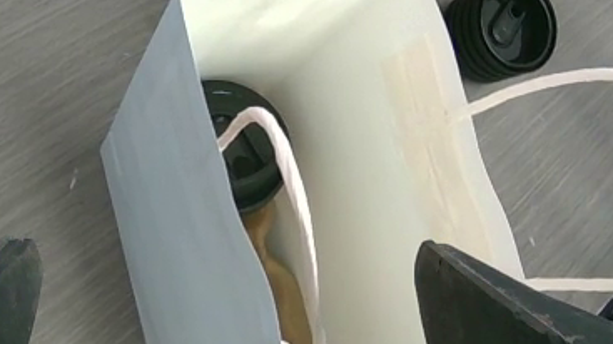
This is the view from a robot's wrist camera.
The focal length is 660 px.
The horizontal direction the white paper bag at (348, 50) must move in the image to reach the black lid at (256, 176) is left.
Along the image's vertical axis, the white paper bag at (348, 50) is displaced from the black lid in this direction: up.
